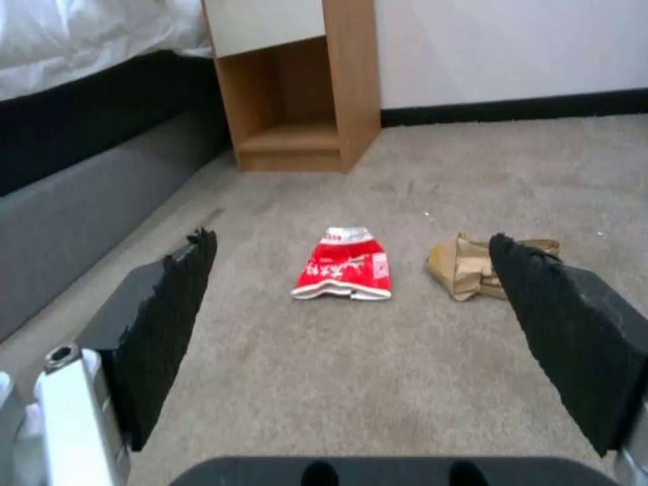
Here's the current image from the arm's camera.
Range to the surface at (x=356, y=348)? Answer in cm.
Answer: Somewhere near 46.8 cm.
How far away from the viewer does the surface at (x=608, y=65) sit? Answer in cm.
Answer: The depth is 84.3 cm.
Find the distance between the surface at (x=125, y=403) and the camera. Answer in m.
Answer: Estimated at 0.075 m.
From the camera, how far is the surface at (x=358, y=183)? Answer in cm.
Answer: Roughly 87.5 cm.
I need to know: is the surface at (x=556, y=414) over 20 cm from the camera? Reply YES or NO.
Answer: YES
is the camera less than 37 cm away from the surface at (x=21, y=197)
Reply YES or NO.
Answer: NO
